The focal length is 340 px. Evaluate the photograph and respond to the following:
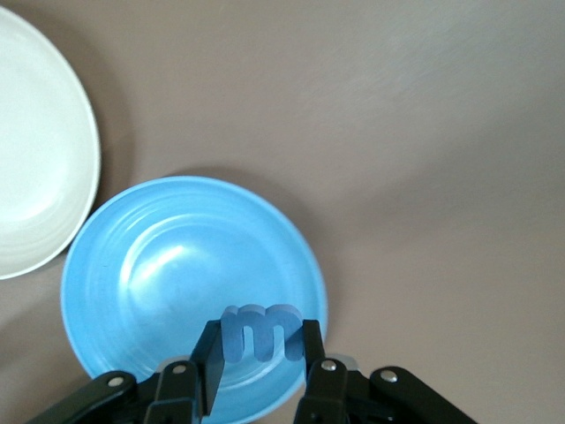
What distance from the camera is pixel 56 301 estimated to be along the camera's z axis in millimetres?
284

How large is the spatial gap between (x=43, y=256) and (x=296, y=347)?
211 millimetres

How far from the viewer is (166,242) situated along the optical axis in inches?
10.46

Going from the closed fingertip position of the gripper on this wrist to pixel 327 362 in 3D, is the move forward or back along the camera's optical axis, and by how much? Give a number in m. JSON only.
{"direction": "back", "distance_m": 0.048}

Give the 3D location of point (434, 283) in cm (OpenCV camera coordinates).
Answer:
(11.7, 5.5, 26.5)

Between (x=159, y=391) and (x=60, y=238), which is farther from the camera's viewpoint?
(x=60, y=238)

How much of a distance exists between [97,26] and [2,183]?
144mm

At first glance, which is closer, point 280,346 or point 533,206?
point 280,346

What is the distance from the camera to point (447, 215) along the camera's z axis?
25.7 centimetres

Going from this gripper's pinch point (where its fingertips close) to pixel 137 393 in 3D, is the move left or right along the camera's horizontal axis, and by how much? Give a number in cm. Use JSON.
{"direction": "left", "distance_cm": 3.7}

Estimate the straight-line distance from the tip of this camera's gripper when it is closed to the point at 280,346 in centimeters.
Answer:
6.2

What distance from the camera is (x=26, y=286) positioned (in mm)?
284

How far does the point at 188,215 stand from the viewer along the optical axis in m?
0.26

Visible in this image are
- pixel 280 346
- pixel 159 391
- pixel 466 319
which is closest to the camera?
pixel 159 391

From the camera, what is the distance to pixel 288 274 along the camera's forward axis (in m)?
0.26

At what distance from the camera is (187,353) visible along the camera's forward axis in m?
0.28

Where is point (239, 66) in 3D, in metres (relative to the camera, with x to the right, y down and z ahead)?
(-0.033, -0.107, 0.248)

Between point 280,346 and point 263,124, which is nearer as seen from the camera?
point 280,346

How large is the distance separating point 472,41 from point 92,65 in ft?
0.91

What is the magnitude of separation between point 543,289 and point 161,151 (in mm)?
313

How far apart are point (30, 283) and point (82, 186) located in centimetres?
10.3

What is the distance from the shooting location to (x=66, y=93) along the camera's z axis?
0.25 meters

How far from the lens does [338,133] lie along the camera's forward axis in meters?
0.25

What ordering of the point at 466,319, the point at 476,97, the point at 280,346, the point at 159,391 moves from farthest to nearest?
1. the point at 466,319
2. the point at 476,97
3. the point at 280,346
4. the point at 159,391

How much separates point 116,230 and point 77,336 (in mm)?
86

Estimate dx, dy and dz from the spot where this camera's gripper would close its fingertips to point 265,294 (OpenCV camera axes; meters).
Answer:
(-0.004, 0.003, 0.101)

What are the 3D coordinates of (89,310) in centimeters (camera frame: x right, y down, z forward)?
(-15.2, 7.6, 26.4)
